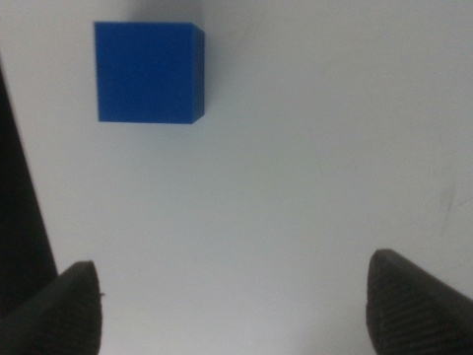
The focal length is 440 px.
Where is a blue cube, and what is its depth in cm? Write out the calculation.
Position in the image: (148, 72)
Edges: (149, 22), (149, 122)
Size in pixels = 122 - 22 = 100 px
Real size ~ 4.8 cm
Depth = focal length * real size / size in pixels = 440 * 4.8 / 100 = 21.1 cm
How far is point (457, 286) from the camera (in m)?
0.28
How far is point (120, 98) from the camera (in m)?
0.22
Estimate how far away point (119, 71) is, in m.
0.22
